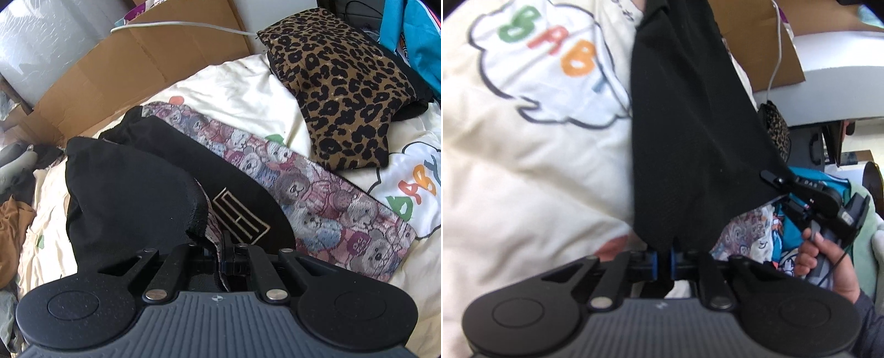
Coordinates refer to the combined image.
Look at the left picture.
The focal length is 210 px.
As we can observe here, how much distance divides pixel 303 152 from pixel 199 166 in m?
0.133

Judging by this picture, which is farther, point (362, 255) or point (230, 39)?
point (230, 39)

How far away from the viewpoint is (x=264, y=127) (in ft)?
0.898

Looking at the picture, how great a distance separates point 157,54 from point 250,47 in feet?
0.727

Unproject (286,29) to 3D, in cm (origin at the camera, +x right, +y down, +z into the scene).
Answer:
(12.0, -27.8, 26.9)

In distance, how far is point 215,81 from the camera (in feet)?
1.219

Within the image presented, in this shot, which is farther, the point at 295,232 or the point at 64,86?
the point at 64,86

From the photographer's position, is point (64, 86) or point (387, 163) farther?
point (64, 86)

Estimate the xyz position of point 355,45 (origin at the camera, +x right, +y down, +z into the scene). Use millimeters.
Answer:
(212, -221, 207)

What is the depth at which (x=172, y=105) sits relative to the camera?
36.3 centimetres

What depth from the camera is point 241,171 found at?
0.243 metres

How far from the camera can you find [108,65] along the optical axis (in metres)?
0.412

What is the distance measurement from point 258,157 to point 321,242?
0.124 metres

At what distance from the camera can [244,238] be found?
0.676 ft

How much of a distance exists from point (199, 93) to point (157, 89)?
0.187 meters

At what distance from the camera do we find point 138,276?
0.065 m

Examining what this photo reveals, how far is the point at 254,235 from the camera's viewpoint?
0.667ft
